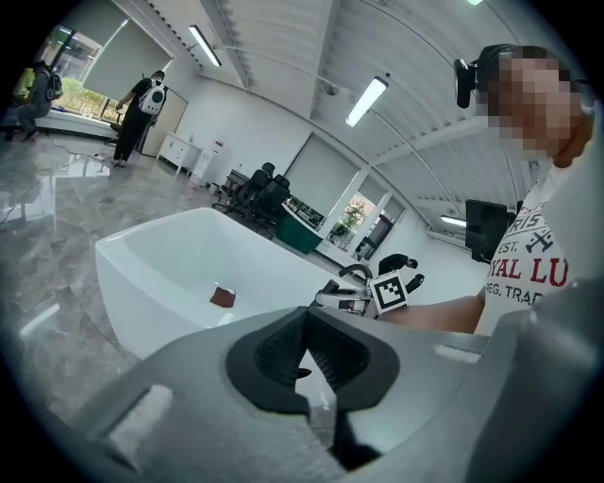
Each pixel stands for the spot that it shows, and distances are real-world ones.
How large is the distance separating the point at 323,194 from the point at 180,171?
12.610 ft

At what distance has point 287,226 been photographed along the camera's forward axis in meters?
2.930

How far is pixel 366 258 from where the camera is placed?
4.155 metres

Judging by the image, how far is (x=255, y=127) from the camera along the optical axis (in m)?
2.864

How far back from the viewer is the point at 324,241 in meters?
3.806

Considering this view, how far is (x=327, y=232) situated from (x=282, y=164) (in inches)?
81.84

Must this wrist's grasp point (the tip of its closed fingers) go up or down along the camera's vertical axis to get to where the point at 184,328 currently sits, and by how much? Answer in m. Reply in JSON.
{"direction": "down", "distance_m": 0.175}

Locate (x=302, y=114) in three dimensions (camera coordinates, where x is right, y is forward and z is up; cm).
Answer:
(-0.4, 272.6, 290.4)

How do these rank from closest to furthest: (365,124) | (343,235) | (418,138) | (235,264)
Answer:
(235,264) < (418,138) < (365,124) < (343,235)

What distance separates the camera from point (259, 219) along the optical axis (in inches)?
120.96

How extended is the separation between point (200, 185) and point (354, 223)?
4093 mm

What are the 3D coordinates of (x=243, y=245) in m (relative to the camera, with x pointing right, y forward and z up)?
(-0.401, 0.930, -0.054)

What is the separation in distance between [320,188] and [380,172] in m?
1.647

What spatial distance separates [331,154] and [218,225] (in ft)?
11.463

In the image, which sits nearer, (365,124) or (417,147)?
(417,147)

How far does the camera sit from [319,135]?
3.065 meters

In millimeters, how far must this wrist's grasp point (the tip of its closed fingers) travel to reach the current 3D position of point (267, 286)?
959

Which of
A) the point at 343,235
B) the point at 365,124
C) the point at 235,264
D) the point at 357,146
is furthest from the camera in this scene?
the point at 343,235

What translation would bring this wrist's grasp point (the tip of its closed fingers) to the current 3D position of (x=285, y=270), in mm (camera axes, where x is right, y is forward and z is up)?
(-133, 910, -185)

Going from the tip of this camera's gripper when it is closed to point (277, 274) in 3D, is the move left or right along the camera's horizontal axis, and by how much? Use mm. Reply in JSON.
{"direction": "left", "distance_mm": 187}

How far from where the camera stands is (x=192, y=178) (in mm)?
2517

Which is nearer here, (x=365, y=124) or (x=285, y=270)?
(x=285, y=270)

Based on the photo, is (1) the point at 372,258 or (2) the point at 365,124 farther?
(1) the point at 372,258

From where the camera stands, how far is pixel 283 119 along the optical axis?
2864 millimetres

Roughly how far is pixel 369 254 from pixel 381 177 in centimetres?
226.2

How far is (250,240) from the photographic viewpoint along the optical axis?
94.4 cm

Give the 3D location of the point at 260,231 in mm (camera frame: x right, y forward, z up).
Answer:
(-808, 2690, 122)
